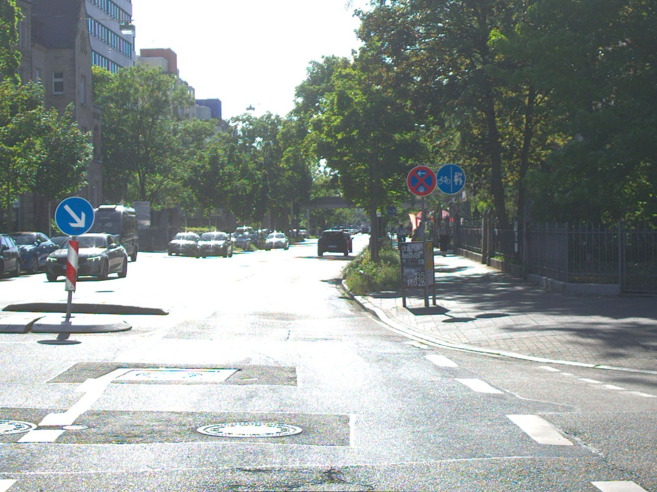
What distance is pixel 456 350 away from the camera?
59.3 ft

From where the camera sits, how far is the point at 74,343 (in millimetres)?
18238

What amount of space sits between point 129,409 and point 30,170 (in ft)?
153

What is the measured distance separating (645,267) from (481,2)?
13760mm

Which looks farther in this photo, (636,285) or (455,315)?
(636,285)

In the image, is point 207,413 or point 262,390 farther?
point 262,390

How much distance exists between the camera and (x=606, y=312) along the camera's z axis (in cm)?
2311

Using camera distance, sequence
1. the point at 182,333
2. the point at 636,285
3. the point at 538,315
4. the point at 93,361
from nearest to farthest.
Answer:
the point at 93,361 < the point at 182,333 < the point at 538,315 < the point at 636,285

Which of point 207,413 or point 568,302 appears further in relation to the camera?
point 568,302

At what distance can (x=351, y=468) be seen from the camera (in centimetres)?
899

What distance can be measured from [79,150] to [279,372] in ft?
168

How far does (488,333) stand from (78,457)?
12.1 m

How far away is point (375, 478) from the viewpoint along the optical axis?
8.69m

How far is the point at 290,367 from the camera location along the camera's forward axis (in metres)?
15.6

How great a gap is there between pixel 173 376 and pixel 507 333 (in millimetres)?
7096

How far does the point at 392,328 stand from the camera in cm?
2266

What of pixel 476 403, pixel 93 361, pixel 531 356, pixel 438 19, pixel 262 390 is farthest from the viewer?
pixel 438 19

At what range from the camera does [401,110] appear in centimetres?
3929

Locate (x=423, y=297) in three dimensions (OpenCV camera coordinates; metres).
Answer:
(2.01, 1.08, 29.62)

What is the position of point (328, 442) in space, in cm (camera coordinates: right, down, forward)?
(0, 140, 1004)

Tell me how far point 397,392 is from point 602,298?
1432 cm

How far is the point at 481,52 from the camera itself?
43689mm

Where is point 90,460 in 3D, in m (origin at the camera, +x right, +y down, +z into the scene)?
(-1.58, 1.42, 9.34)
